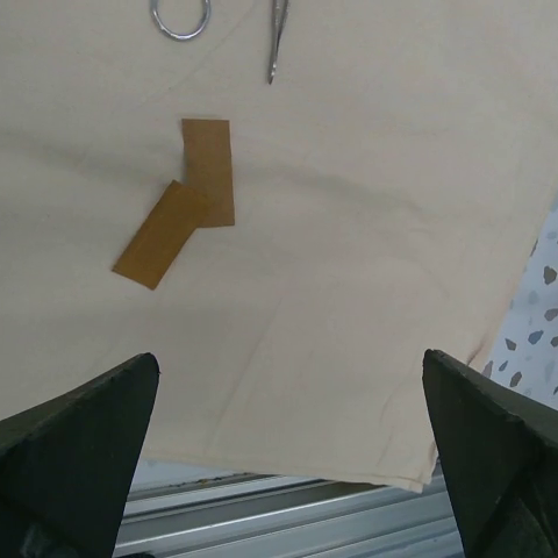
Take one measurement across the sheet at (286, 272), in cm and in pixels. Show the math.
Actual size ~ 28.0 cm
Endpoints: (286, 27), (286, 473)
Apparent size = 473 - 27 = 446 px
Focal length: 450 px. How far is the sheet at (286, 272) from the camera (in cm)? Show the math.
Distance from the camera = focal length * actual size / apparent size = 450 * 28.0 / 446 = 28.3 cm
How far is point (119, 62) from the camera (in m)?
0.217
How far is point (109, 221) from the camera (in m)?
0.231
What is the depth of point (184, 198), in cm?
23.9
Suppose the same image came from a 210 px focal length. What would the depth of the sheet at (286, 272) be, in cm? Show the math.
Distance from the camera = focal length * actual size / apparent size = 210 * 28.0 / 446 = 13.2 cm
